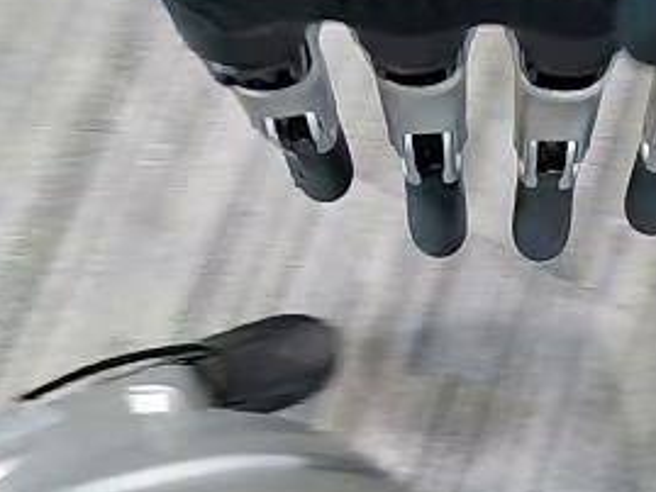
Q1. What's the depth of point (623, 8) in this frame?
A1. About 2.8 in.

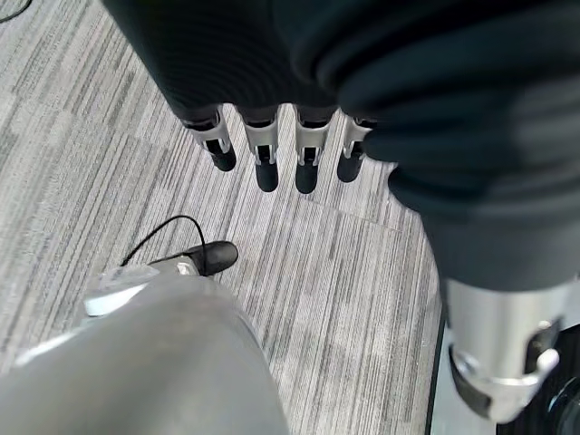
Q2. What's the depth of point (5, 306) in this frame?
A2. About 19.1 in.

